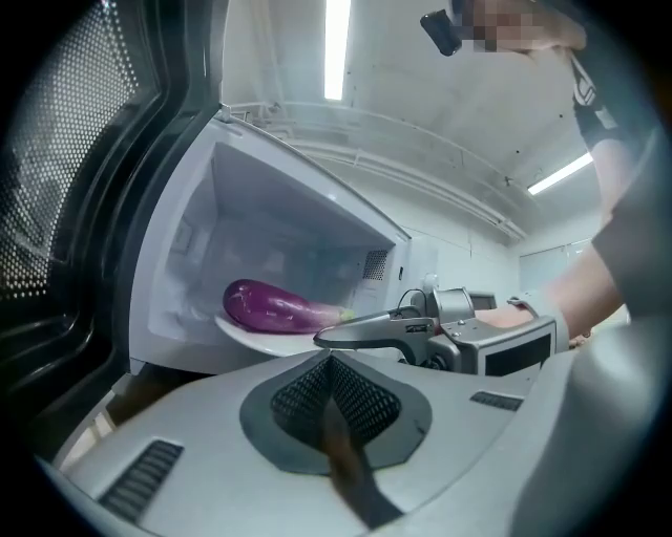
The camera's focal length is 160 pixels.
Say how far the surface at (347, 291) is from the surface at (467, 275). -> 299.4 centimetres
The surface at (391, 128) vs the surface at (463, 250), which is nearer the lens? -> the surface at (391, 128)
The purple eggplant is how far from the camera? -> 14.9 centimetres
